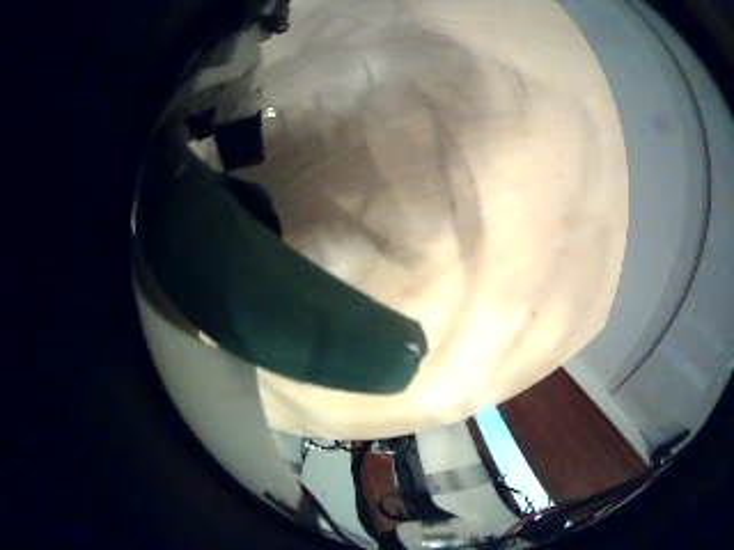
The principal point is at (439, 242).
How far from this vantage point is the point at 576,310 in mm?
152

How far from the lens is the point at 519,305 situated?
120mm

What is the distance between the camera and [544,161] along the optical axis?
9.0 centimetres

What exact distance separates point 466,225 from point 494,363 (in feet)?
0.454

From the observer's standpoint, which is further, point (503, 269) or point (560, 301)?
point (560, 301)

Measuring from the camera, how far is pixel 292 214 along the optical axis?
2.63 inches

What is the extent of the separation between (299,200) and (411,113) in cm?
6.7

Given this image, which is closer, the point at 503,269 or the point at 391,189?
the point at 391,189

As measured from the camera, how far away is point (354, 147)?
0.066 m

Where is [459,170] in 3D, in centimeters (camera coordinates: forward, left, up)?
(8.1, -0.9, 3.5)

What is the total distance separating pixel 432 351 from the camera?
11.3 cm

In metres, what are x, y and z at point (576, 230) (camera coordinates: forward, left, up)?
(0.113, -0.108, 0.009)

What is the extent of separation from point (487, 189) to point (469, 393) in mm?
206

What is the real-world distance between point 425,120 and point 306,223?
0.247 feet

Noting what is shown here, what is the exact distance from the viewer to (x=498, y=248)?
0.100m

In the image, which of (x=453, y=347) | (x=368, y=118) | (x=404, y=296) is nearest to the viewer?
(x=368, y=118)

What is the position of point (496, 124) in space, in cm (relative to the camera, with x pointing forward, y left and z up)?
(7.7, -2.9, 6.2)

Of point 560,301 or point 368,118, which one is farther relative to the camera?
point 560,301

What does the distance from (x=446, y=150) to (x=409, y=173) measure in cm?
2.1

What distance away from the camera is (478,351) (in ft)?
0.413

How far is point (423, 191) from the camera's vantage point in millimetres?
80

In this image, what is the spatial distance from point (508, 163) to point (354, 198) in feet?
0.265

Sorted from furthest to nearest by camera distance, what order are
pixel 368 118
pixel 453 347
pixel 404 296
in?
pixel 453 347 > pixel 404 296 > pixel 368 118
